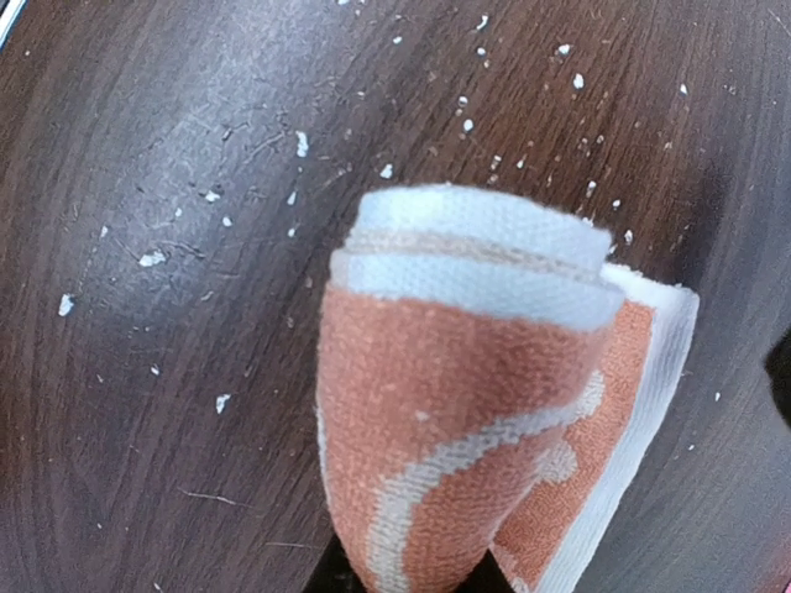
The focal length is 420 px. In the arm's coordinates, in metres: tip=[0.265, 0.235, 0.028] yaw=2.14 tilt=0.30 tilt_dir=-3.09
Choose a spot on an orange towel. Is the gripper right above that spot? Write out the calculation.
Orange towel: pixel (501, 367)
Spot straight below the gripper: (397, 477)
Gap right in the picture: about 0.007 m
Gap up in the picture: about 0.050 m
Picture right, in the arm's axes = (cos(yaw), sin(yaw)) = (cos(2.14), sin(2.14)) = (-0.539, 0.842)
Picture up, in the arm's axes = (-sin(yaw), cos(yaw)) = (-0.842, -0.539)
Move = gap right * picture right + gap up * picture up = 0.007 * (-0.539, 0.842) + 0.050 * (-0.842, -0.539) = (-0.046, -0.021) m
Target = tip + move = (0.265, 0.235) + (-0.046, -0.021) = (0.219, 0.214) m
Distance to move = sqrt((-0.046)^2 + (-0.021)^2) = 0.051 m
Lined up (within 0.02 m)? 0.051 >= 0.02, so no
